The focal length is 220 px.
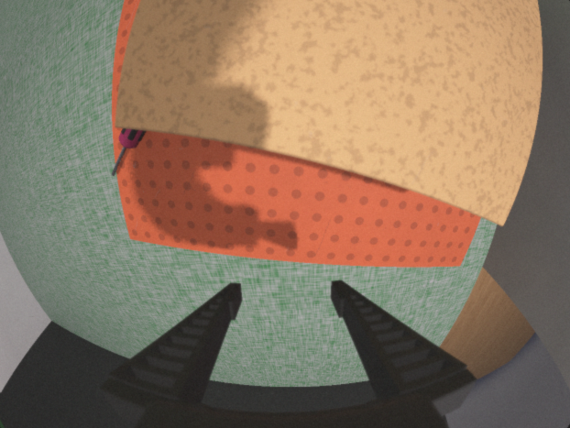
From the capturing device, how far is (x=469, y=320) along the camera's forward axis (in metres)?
1.368

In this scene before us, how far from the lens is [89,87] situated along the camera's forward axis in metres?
0.125

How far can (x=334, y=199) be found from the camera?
161mm

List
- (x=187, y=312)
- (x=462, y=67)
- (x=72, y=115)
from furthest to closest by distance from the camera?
(x=187, y=312) → (x=72, y=115) → (x=462, y=67)

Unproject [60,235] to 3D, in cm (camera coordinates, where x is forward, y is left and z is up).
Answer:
(20.2, 32.5, -3.3)

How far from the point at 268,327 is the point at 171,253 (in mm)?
134

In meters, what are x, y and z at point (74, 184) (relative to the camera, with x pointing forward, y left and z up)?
(0.167, 0.237, 0.033)

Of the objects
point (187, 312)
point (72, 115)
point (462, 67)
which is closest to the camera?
point (462, 67)

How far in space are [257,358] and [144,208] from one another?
24.4cm

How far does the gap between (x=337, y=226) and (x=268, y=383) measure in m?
0.321

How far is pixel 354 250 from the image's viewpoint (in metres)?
0.179

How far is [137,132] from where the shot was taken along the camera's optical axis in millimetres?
131

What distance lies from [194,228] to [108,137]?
0.120 meters

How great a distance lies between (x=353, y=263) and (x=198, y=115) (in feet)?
0.549

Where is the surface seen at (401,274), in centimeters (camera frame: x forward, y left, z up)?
(18.9, -11.4, -5.9)

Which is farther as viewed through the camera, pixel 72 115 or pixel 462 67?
pixel 72 115

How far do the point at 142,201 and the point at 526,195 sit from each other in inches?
29.01

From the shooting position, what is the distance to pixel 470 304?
1.274 m

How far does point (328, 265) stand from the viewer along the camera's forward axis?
18.7cm

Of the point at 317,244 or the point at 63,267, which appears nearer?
the point at 317,244

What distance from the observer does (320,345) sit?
24.1 cm

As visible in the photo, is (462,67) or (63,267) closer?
(462,67)

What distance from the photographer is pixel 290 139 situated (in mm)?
67
